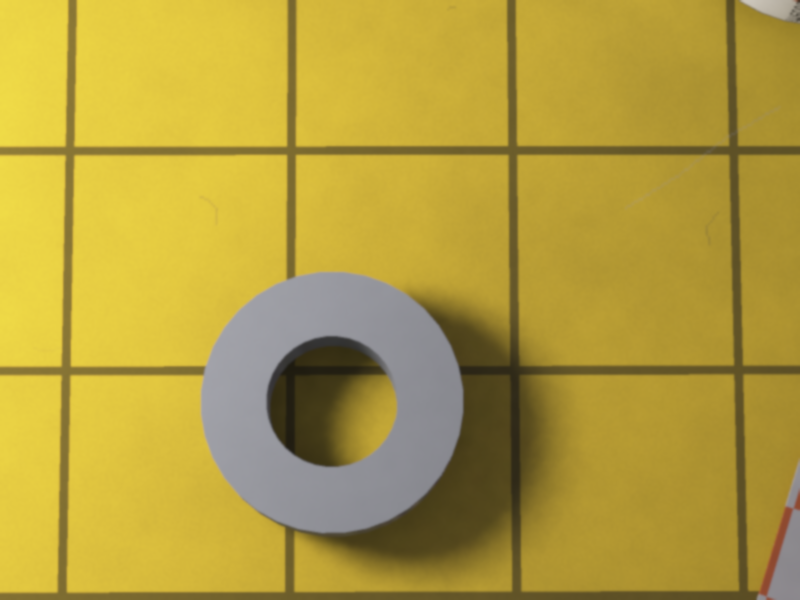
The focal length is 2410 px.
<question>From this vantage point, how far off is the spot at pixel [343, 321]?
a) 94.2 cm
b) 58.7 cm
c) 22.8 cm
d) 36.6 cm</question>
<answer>b</answer>
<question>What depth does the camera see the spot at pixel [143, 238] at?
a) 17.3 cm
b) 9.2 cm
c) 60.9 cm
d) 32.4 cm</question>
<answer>c</answer>
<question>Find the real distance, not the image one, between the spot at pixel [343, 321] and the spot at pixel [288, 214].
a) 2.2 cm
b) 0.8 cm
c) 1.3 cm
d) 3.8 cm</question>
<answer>d</answer>
